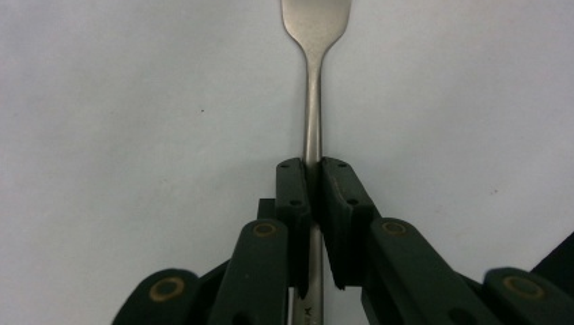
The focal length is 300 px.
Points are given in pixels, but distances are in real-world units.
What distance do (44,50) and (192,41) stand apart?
5.1 cm

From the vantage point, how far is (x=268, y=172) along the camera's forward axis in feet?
0.354

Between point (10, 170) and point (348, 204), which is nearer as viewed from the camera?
point (348, 204)

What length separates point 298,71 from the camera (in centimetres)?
10.3

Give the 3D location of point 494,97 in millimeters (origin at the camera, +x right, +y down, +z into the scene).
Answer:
(75, -24, 106)

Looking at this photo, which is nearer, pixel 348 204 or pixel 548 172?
pixel 348 204

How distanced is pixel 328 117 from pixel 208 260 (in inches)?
2.74

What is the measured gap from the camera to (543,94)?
107mm

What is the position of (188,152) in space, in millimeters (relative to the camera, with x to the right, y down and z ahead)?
(-35, -3, 106)

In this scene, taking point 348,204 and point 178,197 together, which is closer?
point 348,204

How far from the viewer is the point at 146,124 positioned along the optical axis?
104 millimetres

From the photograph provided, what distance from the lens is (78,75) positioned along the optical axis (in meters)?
0.102

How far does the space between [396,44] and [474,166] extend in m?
0.054

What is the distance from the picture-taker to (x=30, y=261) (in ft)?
0.361

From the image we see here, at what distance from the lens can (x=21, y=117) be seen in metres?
0.103

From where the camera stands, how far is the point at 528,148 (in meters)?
0.110

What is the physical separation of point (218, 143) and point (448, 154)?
0.084 m

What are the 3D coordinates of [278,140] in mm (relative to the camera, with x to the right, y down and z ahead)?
(-3, -8, 106)

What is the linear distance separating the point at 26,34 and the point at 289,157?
9.8 centimetres

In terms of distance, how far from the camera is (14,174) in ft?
0.346

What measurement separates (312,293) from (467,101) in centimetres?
8.7
